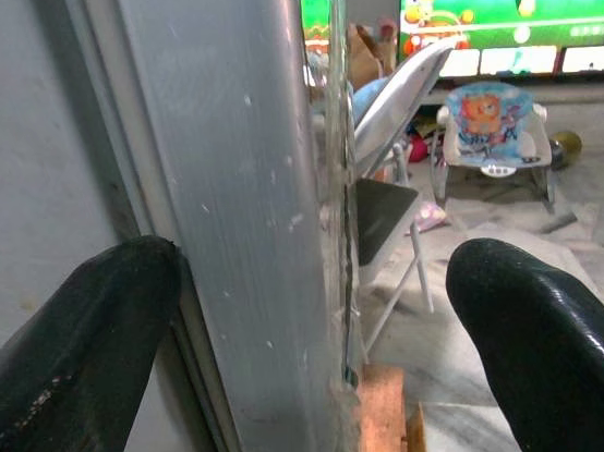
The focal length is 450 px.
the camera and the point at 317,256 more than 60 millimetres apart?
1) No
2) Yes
2) Yes
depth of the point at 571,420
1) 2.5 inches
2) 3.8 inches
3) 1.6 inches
1) 2.5 inches
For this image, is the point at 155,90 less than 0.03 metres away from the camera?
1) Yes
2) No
2) No
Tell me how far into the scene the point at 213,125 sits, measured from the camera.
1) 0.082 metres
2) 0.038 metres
1) 0.082 metres
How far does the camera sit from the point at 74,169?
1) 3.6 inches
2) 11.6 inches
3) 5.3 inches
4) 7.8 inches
1) 3.6 inches
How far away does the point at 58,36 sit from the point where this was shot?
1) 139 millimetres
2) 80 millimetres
2) 80 millimetres
